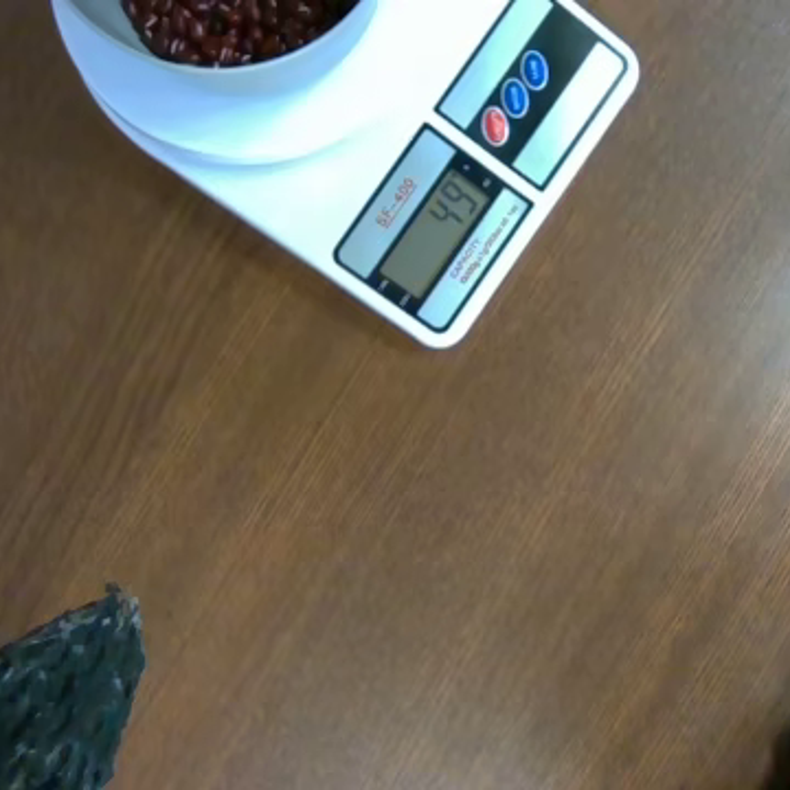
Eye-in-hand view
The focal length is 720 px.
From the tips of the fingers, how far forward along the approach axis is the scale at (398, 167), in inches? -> 9.0 inches
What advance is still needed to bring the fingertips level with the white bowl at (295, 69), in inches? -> 7.4 inches
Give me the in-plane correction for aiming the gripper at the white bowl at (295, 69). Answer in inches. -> 2.5 inches to the left; 2.6 inches up
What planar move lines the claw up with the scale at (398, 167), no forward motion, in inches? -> 1.4 inches to the left; 1.1 inches up
